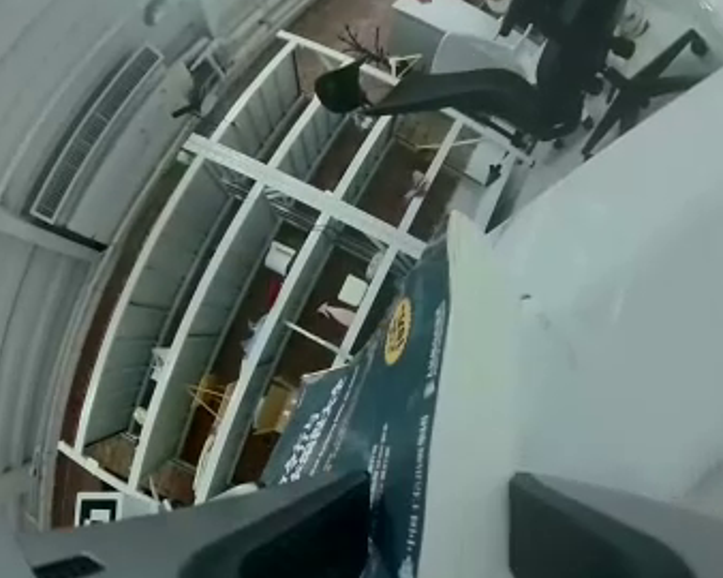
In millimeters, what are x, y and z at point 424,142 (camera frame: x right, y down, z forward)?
(471, -1199, 2499)

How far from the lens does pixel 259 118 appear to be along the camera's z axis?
7.000 ft

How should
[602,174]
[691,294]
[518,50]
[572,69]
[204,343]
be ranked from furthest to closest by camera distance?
1. [204,343]
2. [518,50]
3. [572,69]
4. [602,174]
5. [691,294]

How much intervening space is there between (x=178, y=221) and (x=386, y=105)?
57.32 inches

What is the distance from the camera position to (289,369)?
7.211 ft

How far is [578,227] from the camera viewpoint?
300 millimetres

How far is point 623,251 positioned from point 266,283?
226.7 centimetres

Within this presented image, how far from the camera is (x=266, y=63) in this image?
8.370 feet

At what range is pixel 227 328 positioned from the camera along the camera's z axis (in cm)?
222.6

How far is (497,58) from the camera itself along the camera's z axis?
120.9 centimetres

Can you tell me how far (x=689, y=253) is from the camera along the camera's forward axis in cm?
13.9

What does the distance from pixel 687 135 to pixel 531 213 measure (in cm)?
29.0

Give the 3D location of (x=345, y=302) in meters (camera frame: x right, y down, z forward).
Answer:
(-0.089, 0.074, 1.782)

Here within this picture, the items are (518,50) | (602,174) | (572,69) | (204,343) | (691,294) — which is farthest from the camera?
(204,343)

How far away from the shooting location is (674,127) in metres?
0.19

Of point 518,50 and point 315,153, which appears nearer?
point 518,50

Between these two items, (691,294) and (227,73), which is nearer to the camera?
(691,294)

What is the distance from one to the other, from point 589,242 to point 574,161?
1.46 metres

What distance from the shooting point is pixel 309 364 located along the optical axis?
7.271ft

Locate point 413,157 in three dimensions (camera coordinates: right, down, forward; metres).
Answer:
(0.383, -1.050, 2.477)

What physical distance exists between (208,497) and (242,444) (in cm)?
55.4

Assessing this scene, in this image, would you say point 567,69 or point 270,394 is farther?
point 270,394

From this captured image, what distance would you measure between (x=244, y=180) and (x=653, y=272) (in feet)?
7.98
